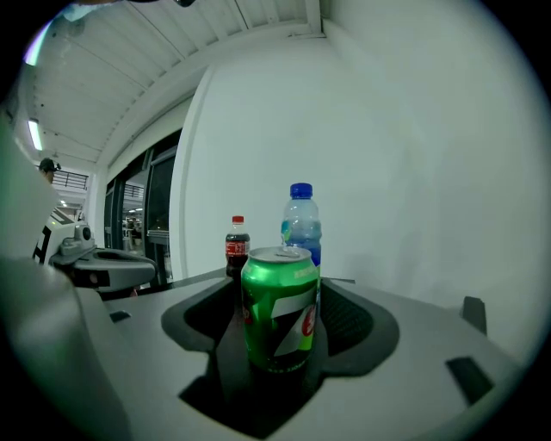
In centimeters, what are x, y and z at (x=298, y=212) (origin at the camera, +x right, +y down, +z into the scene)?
(3.7, -1.0, 20.7)

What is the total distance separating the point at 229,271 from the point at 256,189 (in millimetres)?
304

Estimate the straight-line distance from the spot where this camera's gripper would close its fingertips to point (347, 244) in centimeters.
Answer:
36.9

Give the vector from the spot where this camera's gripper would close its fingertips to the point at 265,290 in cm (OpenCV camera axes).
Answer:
(0.1, -0.7, -3.1)

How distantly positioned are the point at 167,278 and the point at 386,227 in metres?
1.832

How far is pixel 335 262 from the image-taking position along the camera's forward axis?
392mm

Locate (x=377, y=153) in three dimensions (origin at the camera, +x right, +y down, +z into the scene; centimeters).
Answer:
(36.7, -23.3, 36.7)

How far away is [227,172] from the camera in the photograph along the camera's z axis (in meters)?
0.513

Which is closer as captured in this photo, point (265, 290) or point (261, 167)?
point (265, 290)

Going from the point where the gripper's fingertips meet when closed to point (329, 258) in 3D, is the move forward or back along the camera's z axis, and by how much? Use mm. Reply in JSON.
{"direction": "forward", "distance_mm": 291}

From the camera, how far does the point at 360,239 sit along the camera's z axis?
1.231ft

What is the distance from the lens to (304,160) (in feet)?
1.426

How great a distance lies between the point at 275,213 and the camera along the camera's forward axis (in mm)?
451

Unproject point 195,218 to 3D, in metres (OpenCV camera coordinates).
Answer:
(-0.376, -0.001, 0.553)

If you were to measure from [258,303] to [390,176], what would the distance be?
0.533m

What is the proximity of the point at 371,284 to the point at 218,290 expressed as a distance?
0.493m

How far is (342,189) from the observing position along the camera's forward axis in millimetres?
398

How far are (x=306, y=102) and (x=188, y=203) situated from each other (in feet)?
2.348

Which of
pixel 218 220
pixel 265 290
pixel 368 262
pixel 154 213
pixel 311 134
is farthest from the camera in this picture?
pixel 154 213

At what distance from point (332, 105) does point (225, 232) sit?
0.690m

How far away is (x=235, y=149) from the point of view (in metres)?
0.511

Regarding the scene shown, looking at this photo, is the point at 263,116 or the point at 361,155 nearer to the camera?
the point at 361,155

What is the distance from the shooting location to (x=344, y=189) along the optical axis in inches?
15.60

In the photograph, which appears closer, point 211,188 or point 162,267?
point 211,188

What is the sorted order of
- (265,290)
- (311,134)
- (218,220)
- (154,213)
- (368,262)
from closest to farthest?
1. (265,290)
2. (368,262)
3. (311,134)
4. (218,220)
5. (154,213)

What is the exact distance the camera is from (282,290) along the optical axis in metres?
0.075

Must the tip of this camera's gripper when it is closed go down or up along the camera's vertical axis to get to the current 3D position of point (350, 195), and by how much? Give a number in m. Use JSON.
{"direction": "up", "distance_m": 0.131}
